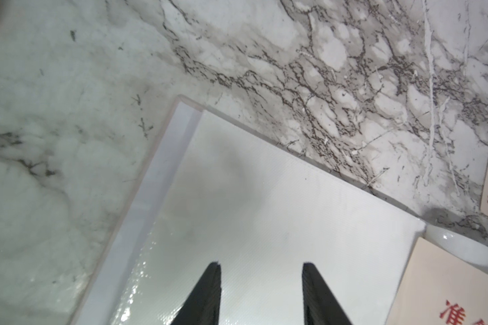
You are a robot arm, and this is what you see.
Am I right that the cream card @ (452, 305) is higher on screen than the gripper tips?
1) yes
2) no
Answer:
2
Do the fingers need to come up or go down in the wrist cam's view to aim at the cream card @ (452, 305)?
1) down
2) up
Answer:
1
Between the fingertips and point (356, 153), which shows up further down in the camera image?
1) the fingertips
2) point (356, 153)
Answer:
1
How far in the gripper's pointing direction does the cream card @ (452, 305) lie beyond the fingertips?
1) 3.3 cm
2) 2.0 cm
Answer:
2
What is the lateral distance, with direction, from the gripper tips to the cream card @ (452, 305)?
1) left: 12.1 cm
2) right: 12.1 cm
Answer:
2
